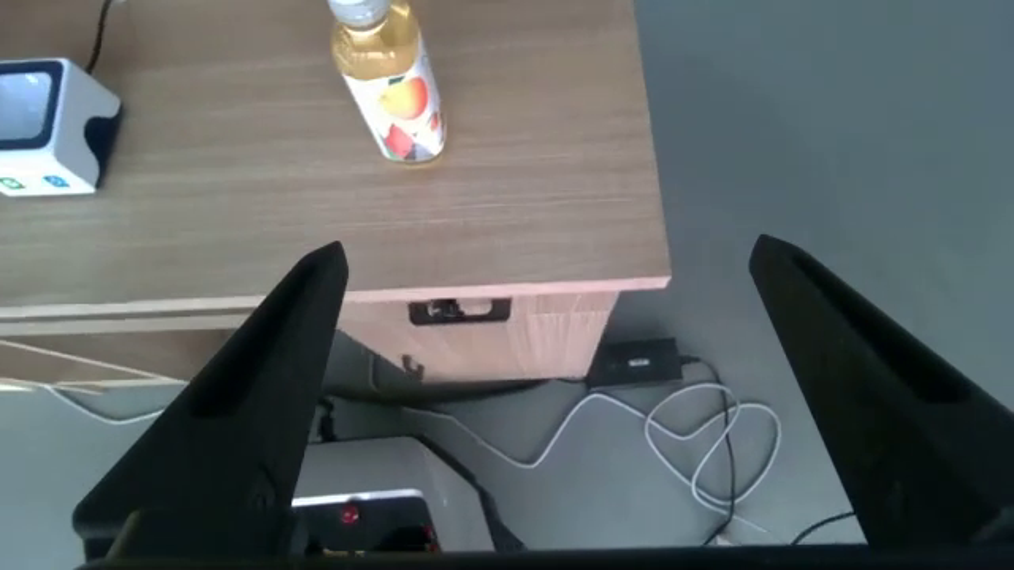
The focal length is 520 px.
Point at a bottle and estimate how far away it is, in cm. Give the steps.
Position in the image: (377, 49)
Opposite edges: (349, 89), (428, 65)
Apparent span = sqrt((428 - 349)**2 + (89 - 65)**2) = 83 px
Physical span ~ 6.4 cm
Distance = focal length * physical span / apparent span = 520 * 6.4 / 83 = 40.1 cm
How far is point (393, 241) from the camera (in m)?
0.477
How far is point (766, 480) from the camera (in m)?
1.082
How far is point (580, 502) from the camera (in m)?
1.087
